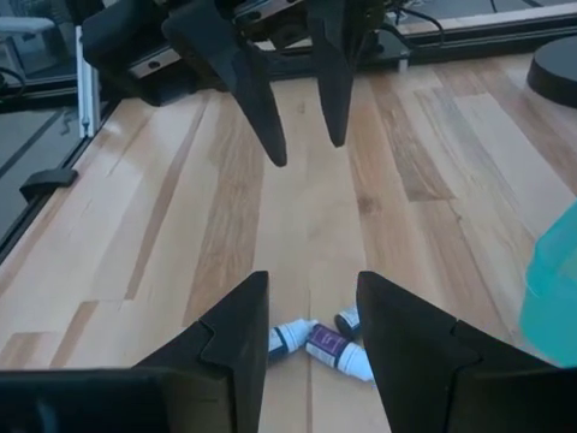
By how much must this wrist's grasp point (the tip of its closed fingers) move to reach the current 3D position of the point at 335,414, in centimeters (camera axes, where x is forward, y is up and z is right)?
(10.7, -9.1, 1.9)

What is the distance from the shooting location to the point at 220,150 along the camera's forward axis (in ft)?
1.44

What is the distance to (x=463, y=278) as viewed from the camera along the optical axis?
0.902 feet

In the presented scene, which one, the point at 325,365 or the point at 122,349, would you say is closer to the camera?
the point at 325,365

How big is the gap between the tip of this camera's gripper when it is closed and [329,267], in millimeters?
188

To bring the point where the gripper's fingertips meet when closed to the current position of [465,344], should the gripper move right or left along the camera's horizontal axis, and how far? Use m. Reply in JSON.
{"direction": "right", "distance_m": 0.022}

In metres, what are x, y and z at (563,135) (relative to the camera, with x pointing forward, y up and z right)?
(0.387, 0.079, 0.268)

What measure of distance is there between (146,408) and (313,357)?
8.66 inches

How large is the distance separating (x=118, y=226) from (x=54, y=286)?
7.6 cm

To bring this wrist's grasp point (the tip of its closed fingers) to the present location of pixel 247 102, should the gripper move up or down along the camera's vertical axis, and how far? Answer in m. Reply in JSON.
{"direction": "up", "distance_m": 0.068}

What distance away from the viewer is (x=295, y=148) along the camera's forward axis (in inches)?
16.77

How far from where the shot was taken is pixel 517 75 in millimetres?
493

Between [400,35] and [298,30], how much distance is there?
1.280ft

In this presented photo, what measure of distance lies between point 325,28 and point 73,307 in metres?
0.27

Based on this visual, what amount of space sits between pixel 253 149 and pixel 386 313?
36.7 cm

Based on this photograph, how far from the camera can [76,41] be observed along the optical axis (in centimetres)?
52.2

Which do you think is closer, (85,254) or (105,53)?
(105,53)

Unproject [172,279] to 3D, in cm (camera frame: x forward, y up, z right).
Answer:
(30.4, -5.0, -9.1)

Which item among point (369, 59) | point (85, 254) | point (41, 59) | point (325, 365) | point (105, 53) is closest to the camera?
point (105, 53)

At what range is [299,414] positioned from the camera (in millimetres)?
218

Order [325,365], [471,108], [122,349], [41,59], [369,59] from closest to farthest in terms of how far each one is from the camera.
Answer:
[325,365] → [122,349] → [471,108] → [369,59] → [41,59]

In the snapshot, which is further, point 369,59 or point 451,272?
point 369,59

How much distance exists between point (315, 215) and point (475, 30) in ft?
1.41

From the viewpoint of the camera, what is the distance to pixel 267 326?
3.73 inches

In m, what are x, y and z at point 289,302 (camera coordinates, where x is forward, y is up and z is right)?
(0.276, -0.061, 0.000)

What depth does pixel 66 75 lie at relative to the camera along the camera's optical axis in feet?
2.02

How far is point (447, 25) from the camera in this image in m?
0.60
